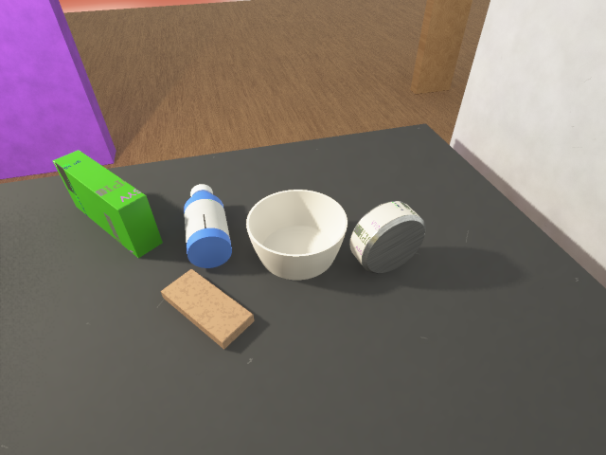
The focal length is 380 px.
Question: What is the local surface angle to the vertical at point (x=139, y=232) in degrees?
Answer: about 0 deg

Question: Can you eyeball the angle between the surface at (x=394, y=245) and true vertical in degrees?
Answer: about 0 deg

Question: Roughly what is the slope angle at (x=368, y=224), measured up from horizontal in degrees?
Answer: about 43 deg

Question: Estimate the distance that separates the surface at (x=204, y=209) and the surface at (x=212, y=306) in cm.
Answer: about 12.6 centimeters

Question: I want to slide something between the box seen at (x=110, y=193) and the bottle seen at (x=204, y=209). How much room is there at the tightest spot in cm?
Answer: about 3.4 centimeters

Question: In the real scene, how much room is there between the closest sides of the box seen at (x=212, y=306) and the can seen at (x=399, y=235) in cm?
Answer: about 13.1 centimeters

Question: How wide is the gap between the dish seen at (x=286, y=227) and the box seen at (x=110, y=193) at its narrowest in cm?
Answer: about 11.7 centimeters

